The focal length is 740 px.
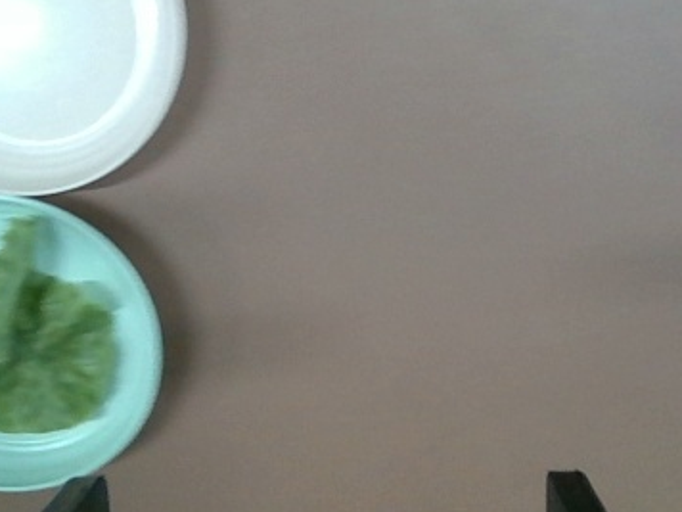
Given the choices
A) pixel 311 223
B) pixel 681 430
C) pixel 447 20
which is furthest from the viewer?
pixel 681 430

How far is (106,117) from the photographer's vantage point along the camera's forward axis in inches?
17.91

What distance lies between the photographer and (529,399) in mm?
510

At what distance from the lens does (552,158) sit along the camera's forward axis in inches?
18.43

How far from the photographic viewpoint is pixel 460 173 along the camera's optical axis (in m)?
0.472

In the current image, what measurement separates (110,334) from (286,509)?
173 mm

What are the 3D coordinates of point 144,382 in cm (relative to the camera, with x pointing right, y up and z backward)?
(-12.5, -8.0, -48.5)

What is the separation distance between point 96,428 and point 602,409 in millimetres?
342

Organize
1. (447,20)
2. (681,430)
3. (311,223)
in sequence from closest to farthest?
(447,20) → (311,223) → (681,430)

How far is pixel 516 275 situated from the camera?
1.600 feet

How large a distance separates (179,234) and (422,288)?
0.162 m

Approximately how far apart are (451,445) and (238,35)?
1.011ft

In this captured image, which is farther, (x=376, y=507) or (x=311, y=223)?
(x=376, y=507)

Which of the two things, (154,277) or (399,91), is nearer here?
(399,91)

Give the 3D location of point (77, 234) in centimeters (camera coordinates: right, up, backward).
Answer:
(-16.3, 1.4, -46.9)

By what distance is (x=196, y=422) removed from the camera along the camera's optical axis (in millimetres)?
515

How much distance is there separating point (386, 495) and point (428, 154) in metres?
0.241

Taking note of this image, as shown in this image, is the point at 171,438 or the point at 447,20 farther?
the point at 171,438

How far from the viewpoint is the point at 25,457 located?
506 mm

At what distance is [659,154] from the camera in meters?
0.467

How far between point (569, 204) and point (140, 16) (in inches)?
11.45

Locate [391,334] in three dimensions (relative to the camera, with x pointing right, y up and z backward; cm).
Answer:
(3.4, -5.2, -49.9)

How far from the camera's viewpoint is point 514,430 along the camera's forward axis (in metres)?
0.515
